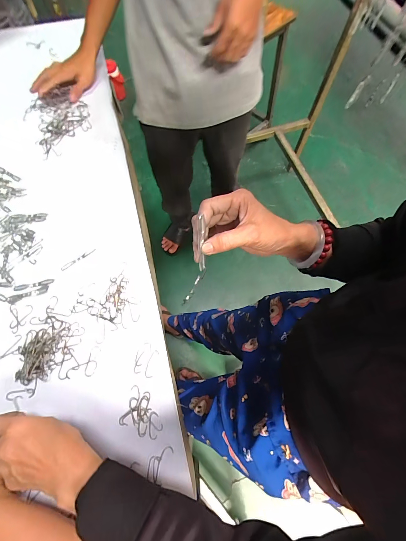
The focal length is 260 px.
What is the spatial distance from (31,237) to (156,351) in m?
0.322

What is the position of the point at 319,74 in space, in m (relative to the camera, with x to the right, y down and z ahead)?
(0.819, -1.378, 1.835)

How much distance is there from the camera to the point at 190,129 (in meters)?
0.713

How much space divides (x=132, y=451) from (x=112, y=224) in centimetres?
37.9

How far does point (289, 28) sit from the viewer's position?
1.279m

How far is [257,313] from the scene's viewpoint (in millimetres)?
614

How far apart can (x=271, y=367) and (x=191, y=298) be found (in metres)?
0.761

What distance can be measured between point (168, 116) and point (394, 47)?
1.777 ft

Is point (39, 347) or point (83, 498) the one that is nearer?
point (83, 498)

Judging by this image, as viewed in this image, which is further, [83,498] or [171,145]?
[171,145]

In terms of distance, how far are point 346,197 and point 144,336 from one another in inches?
68.23

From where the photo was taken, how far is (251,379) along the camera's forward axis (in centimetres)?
50.8

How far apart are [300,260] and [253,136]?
1127mm

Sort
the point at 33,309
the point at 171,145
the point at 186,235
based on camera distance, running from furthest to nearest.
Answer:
the point at 186,235
the point at 171,145
the point at 33,309

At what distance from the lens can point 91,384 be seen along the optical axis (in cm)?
39.7

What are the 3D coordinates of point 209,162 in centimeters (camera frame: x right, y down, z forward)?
(2.5, -38.3, 92.1)

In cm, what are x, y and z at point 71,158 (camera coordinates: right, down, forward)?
(-29.1, -24.7, 57.5)

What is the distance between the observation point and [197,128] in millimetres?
707

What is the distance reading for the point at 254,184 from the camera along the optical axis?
1.461 meters

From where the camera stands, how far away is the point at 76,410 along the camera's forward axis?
382 millimetres

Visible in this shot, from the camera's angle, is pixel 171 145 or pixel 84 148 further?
pixel 171 145

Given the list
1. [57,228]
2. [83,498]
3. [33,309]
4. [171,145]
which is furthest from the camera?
[171,145]

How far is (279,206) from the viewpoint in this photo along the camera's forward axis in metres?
1.412
